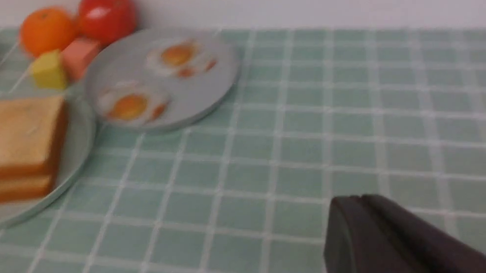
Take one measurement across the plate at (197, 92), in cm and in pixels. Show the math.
Actual size ≈ 18.3 cm
Edge pixels: (83, 79), (236, 79)
Size in the image = 236 - 83 = 153 px
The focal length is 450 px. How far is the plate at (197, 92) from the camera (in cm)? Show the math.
Depth = focal length · actual size / size in the image = 450 · 18.3 / 153 = 53.8 cm
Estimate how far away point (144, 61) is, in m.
0.571
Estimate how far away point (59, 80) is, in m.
0.547
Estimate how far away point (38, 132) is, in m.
0.443
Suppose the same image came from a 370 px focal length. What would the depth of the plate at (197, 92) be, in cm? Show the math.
Depth = focal length · actual size / size in the image = 370 · 18.3 / 153 = 44.3 cm
